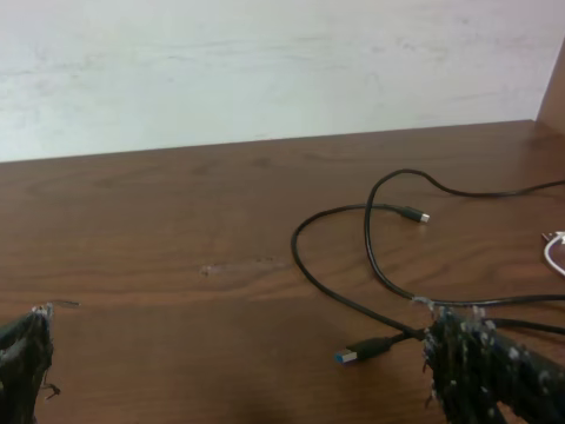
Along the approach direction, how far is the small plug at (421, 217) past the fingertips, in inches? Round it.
12 in.
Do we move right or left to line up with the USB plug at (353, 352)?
Right.
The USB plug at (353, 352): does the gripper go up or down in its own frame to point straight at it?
Down.
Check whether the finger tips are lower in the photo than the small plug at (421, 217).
Yes.
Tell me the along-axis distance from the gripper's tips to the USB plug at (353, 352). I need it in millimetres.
144 mm.
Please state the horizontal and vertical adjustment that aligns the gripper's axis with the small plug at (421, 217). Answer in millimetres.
Right 207 mm / down 108 mm.
